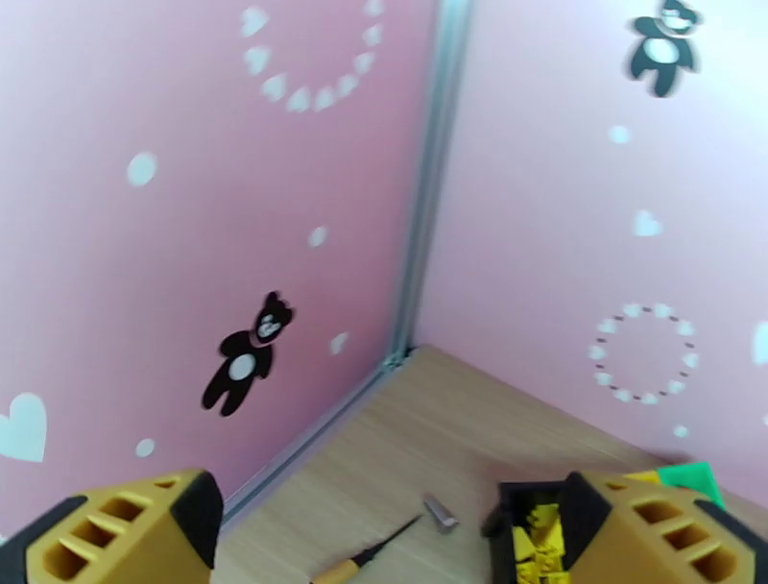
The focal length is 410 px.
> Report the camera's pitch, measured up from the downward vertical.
~56 degrees
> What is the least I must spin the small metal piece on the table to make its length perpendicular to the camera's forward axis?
~69 degrees
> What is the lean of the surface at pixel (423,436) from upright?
~90 degrees
